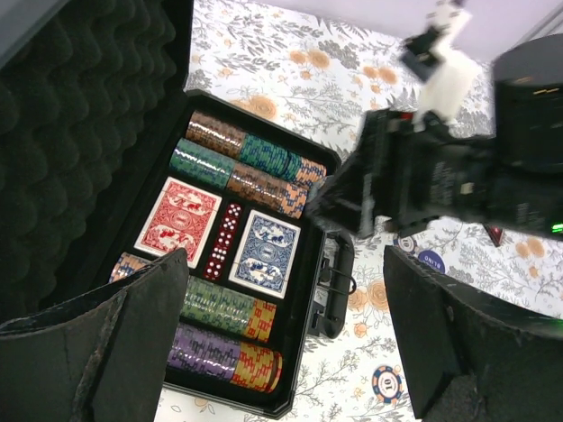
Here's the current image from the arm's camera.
1. Let me know the depth of the surface at column 293, row 118.
538 millimeters
2. What's the distance from my viewpoint to the surface at column 90, row 89?
250 millimeters
3. What's the camera depth reading for the surface at column 384, row 166?
266 millimeters
4. Does the surface at column 20, row 335 lie farther from the camera than the surface at column 356, row 332? (Y/N)
N
5. The surface at column 538, row 67 is less than 340 millimeters from camera, true? (Y/N)
Y
6. How far into the scene is the surface at column 217, row 133, counting from the camera?
426 millimeters
